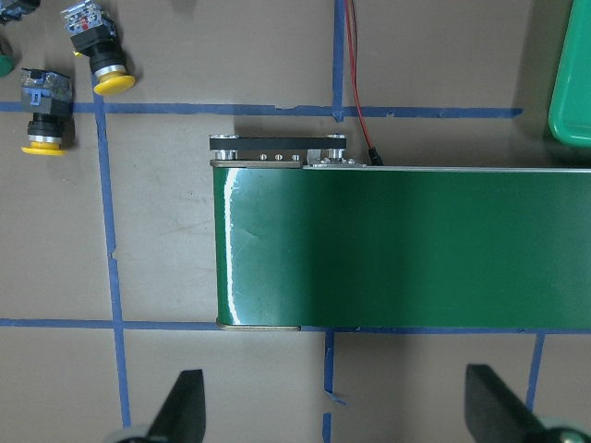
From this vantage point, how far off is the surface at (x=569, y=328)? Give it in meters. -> The surface at (x=569, y=328) sits about 0.408 meters away.
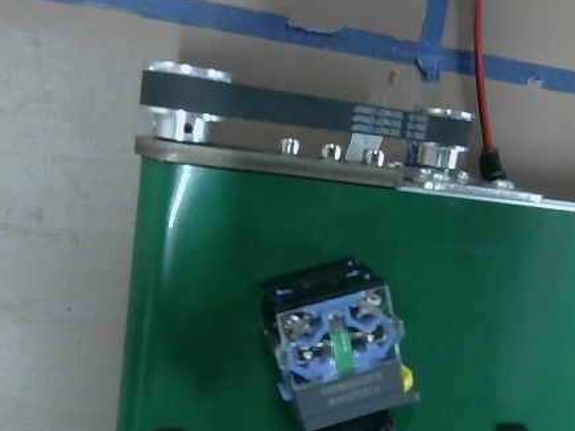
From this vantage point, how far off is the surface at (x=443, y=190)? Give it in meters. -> The surface at (x=443, y=190) sits about 0.202 meters away.
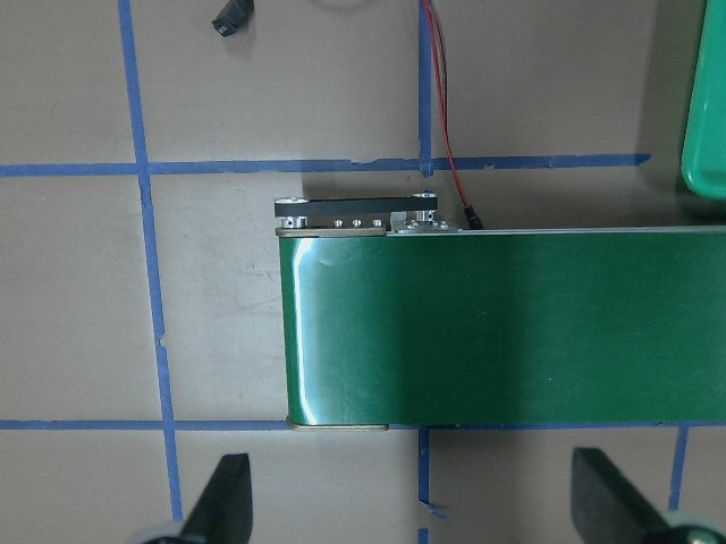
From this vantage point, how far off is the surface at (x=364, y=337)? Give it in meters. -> The surface at (x=364, y=337) sits about 0.398 meters away.
